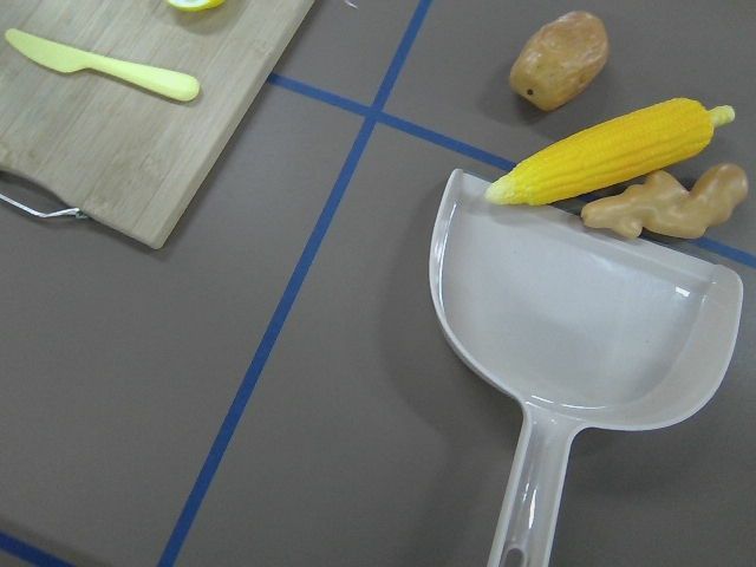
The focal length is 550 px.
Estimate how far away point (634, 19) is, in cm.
49.0
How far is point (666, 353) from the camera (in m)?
0.417
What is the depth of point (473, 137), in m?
0.459
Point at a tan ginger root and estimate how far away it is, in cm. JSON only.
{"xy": [659, 206], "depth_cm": 41.8}
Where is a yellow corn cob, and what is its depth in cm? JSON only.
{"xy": [623, 148], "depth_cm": 40.8}
